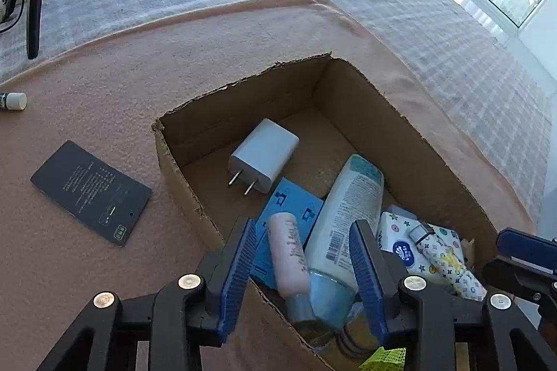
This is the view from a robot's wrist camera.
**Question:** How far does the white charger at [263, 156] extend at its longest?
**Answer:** 0.052 metres

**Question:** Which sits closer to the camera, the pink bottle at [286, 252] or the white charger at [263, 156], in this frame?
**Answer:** The pink bottle

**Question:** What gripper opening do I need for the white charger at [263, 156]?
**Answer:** 0.036 metres

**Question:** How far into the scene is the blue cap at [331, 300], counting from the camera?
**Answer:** 0.165 metres

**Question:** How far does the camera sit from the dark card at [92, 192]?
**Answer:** 0.177 metres

